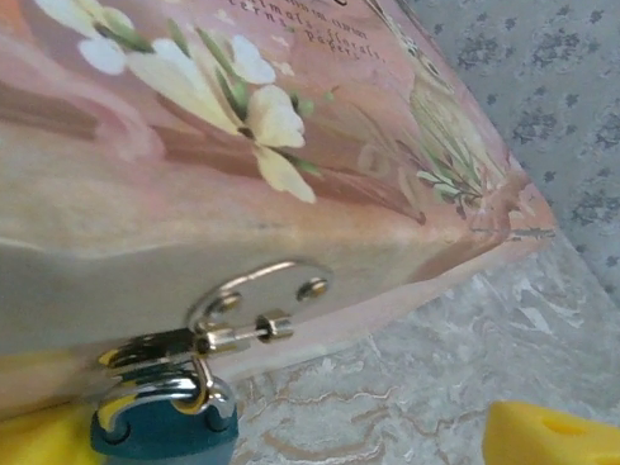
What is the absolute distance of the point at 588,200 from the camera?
56.3 cm

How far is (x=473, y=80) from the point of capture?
0.621m

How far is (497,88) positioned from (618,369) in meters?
0.343

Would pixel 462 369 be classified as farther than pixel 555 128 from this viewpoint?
No

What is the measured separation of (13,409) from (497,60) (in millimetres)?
636

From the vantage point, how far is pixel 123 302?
2.42 inches

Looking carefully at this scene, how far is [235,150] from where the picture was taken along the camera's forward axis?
0.242 ft

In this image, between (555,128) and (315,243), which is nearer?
(315,243)

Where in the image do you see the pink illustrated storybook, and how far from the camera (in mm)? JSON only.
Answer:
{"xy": [126, 179], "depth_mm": 56}

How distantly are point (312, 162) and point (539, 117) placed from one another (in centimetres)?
57.3

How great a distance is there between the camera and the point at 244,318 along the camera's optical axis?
0.085m

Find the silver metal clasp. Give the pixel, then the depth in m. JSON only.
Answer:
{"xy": [240, 312], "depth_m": 0.082}

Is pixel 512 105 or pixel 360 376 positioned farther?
pixel 512 105

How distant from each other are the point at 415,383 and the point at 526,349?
133 millimetres

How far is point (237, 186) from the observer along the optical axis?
6.9cm

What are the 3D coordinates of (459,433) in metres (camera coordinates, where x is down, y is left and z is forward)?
(0.086, -0.063, 0.214)

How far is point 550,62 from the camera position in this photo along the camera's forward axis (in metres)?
0.573

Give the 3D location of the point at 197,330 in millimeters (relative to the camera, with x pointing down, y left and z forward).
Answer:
(16, 18, 78)

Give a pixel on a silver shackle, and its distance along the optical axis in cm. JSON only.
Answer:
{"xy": [159, 389], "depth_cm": 7.7}

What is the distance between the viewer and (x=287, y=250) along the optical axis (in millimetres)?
73
